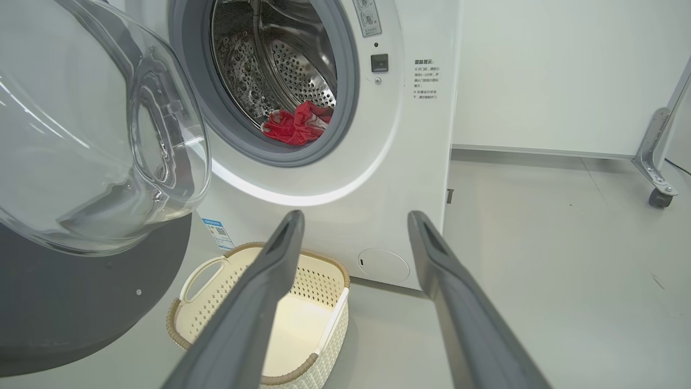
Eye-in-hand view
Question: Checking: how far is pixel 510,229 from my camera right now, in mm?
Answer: about 676 millimeters

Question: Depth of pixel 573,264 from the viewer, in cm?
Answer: about 57.0 centimeters

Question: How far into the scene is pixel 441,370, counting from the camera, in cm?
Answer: about 43.5 centimeters

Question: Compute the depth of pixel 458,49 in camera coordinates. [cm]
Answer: about 28.1 centimeters

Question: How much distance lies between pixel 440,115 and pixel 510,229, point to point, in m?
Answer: about 0.508 meters

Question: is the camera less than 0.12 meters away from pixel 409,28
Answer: no

